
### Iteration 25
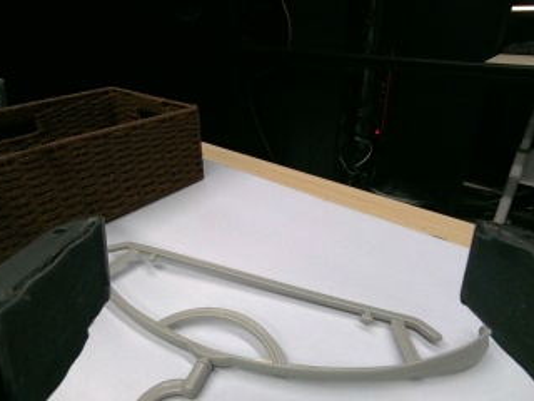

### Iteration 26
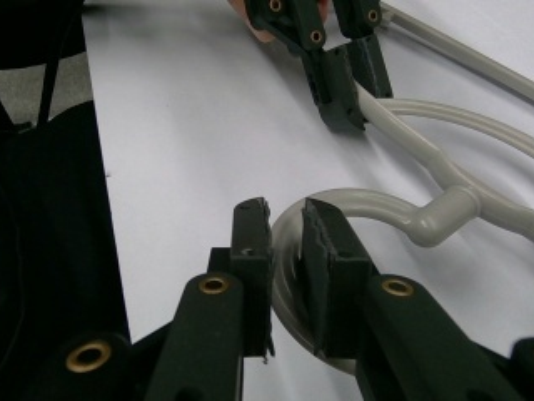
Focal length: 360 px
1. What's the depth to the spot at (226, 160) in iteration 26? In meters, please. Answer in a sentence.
The camera is separated from the spot at (226, 160) in iteration 26 by 0.20 meters.
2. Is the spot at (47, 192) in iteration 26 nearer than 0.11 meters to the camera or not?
No.
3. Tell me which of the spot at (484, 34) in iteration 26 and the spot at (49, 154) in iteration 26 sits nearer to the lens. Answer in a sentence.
Comparing how far the spot at (484, 34) in iteration 26 and the spot at (49, 154) in iteration 26 are from the camera, the nearer is the spot at (484, 34) in iteration 26.
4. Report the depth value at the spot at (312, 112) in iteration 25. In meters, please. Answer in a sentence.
The camera is separated from the spot at (312, 112) in iteration 25 by 1.57 meters.
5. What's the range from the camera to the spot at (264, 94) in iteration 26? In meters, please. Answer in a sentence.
The camera sees the spot at (264, 94) in iteration 26 at a depth of 0.22 meters.
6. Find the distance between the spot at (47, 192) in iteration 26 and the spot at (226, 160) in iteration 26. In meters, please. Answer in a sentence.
The vector from the spot at (47, 192) in iteration 26 to the spot at (226, 160) in iteration 26 has a length of 0.16 meters.
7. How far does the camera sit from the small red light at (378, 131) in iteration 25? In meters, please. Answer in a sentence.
The estimated depth of the small red light at (378, 131) in iteration 25 from the camera is 1.78 meters.
